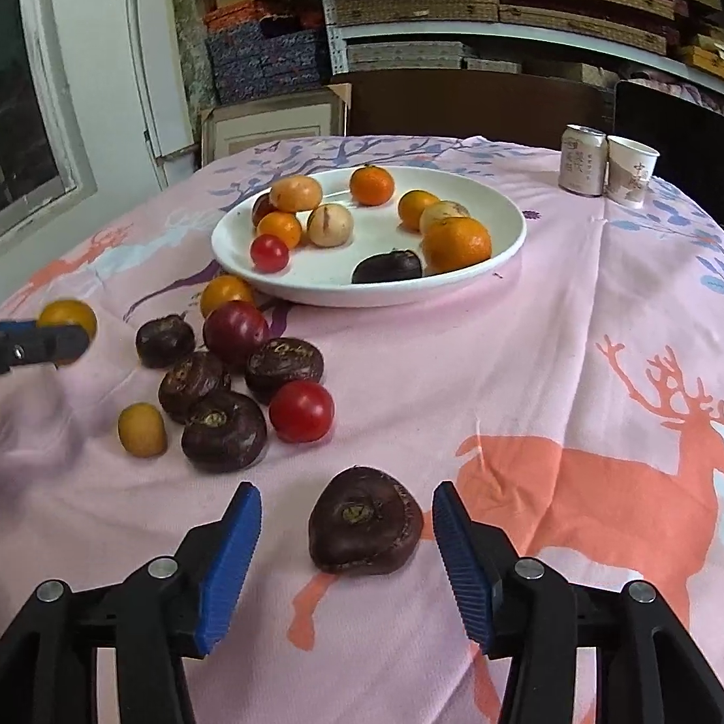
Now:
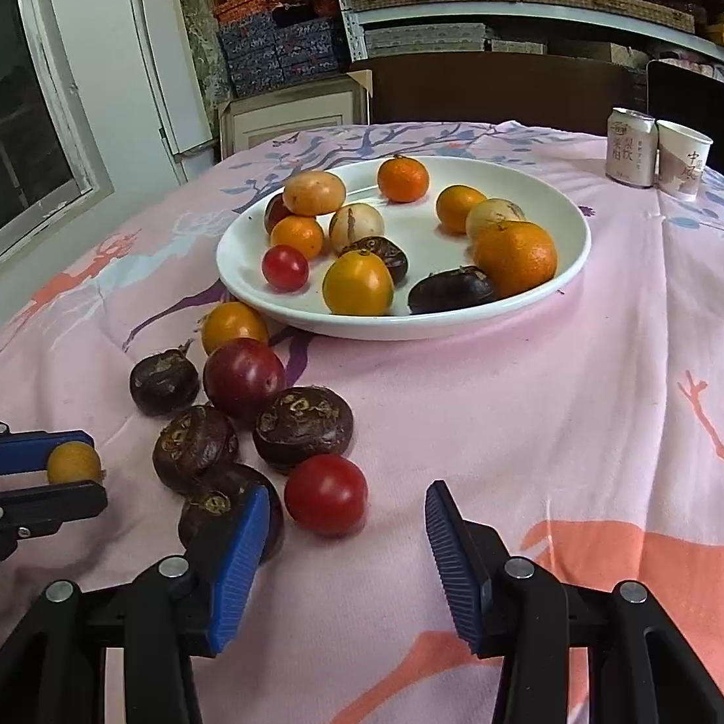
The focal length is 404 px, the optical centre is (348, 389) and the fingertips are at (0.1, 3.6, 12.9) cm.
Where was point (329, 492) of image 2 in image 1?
[304, 405]
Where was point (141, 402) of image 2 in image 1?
[145, 357]
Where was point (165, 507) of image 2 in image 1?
[168, 433]
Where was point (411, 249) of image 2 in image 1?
[376, 242]
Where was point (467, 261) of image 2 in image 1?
[418, 249]
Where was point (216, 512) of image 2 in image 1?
[214, 425]
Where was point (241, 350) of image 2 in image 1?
[235, 309]
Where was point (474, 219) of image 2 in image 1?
[426, 217]
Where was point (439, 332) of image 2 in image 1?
[390, 300]
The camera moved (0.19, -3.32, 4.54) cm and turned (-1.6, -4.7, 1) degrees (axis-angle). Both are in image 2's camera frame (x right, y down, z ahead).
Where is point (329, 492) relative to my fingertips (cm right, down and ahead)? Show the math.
In image 1: (304, 405)
Lens distortion: small
Corrected for the turn = (304, 405) rotated by (1.6, 4.7, -1) degrees = (338, 394)
Disparity in y = 394 - 492 = -98 px
Pixels from centre = 394 - 389 = 5 px
Depth = (focal length * move down - pixels from centre * move ahead) / disparity = (404 * (-3.32) - 5 * 4.54) / (-98) = (-1341.28 - 22.7) / (-98) = -1363.98 / (-98) = 13.9 cm
Right of the camera = (x - centre x) * depth / focal length = (329 - 348) * 13.9 / 404 = -0.7 cm
Down from the camera = (y - centre y) * depth / focal length = (492 - 389) * 13.9 / 404 = 3.5 cm
Offset = (right, down, depth) - fingertips = (-0.7, 3.5, 13.9) - (0.1, 3.6, 12.9) = (-0.8, -0.1, 1.0) cm
Between the fingers? maybe
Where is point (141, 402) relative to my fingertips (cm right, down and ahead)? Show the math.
In image 1: (145, 357)
Lens distortion: too large to triangulate
Depth by eye ≈ 19.7 cm
Right of the camera ≈ -11.2 cm
Down from the camera ≈ 0.7 cm
Offset = (right, down, depth) - fingertips = (-11.2, 0.7, 19.7) - (0.1, 3.6, 12.9) = (-11.3, -2.9, 6.8) cm
Between the fingers? no
